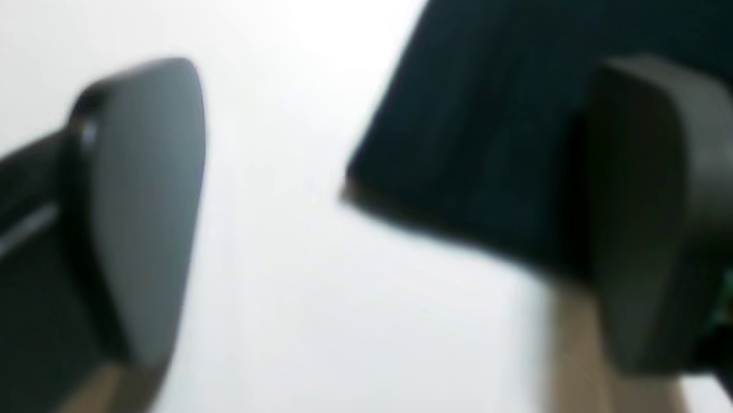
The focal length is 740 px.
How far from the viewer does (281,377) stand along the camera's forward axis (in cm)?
12.8

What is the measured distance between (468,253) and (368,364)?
26 mm

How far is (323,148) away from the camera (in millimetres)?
134

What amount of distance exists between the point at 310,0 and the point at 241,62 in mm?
18

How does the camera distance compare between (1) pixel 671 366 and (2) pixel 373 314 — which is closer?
(1) pixel 671 366

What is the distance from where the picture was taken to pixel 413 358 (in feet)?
0.422

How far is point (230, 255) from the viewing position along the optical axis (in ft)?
0.433

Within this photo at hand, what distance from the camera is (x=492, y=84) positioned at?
0.444 ft

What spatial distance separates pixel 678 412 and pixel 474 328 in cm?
3.7

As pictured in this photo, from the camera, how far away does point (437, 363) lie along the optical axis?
5.05 inches

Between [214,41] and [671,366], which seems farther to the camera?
[214,41]

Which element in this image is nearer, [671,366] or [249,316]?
[671,366]

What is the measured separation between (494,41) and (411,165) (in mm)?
29

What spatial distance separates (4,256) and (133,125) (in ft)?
0.074

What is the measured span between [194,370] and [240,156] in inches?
1.49

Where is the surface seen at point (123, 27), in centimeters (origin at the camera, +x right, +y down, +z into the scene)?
(-4.5, -3.4, 13.9)

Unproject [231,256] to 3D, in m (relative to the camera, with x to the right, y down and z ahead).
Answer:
(-0.023, 0.009, 0.132)

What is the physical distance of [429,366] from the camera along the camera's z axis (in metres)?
0.128

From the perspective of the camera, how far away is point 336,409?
0.418 feet

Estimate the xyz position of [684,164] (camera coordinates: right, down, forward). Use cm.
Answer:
(3.4, -0.5, 7.7)

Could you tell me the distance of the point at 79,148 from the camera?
0.267 feet
